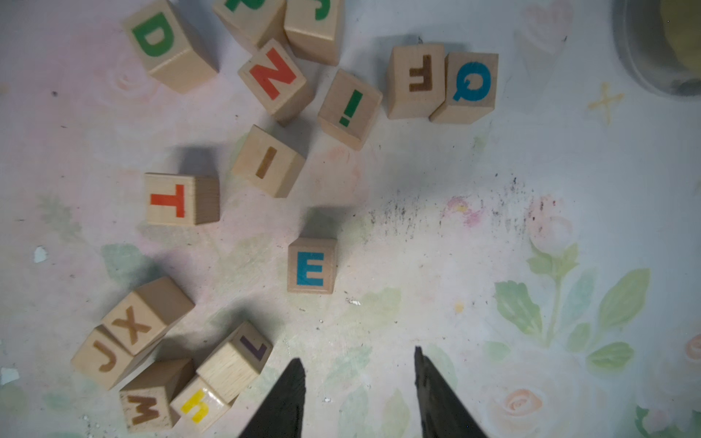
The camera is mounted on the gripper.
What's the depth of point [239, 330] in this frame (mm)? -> Approx. 172 mm.
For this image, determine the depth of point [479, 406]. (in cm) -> Approx. 20.1 cm.
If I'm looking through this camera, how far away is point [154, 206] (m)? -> Approx. 0.149 m.
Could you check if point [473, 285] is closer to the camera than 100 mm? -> No.
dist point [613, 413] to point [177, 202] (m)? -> Approx. 0.367 m.
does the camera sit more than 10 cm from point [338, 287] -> Yes.
